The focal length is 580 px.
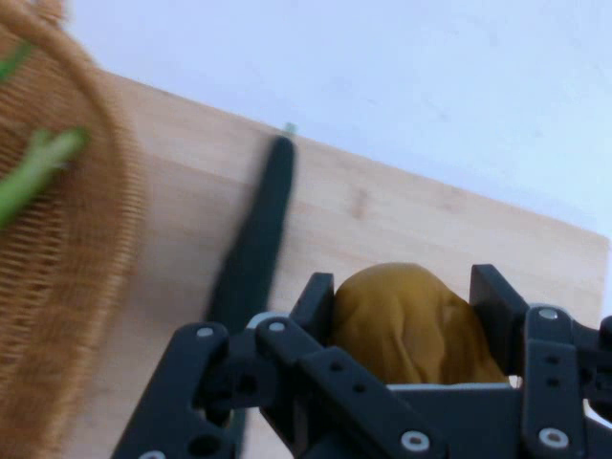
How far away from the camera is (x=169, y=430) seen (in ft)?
0.341

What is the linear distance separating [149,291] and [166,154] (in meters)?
0.088

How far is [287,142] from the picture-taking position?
36.5 centimetres

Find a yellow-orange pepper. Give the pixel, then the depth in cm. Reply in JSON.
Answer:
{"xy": [411, 324], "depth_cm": 16.3}

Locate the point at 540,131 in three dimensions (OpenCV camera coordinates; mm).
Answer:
(177, -74, 441)

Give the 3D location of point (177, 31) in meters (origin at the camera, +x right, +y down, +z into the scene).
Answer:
(-0.088, -0.134, 0.396)

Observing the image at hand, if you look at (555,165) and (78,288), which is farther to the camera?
(555,165)

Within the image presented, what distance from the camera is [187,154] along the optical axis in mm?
374

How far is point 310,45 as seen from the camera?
1.362 feet

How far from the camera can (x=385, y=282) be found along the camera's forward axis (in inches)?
6.88

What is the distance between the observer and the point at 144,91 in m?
0.378

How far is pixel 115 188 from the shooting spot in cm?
31.5

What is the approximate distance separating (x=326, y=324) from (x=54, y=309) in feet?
0.685

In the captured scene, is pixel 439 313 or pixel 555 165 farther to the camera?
pixel 555 165

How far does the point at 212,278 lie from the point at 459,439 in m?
0.270

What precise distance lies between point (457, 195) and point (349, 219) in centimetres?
8.2

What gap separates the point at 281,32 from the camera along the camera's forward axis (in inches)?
16.25

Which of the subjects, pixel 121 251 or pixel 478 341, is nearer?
pixel 478 341
